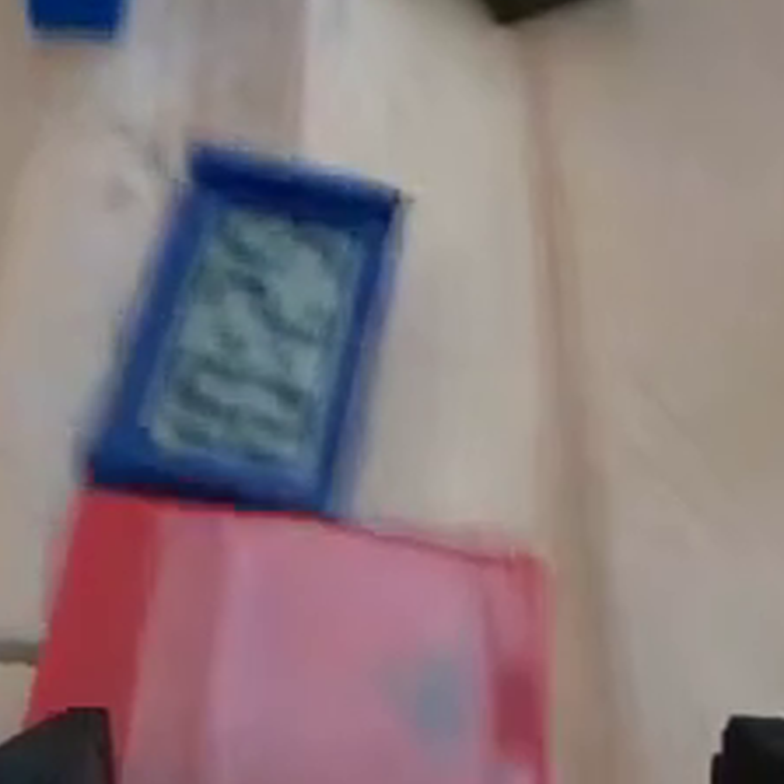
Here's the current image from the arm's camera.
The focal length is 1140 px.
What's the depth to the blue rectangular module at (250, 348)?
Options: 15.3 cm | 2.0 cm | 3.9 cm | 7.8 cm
15.3 cm

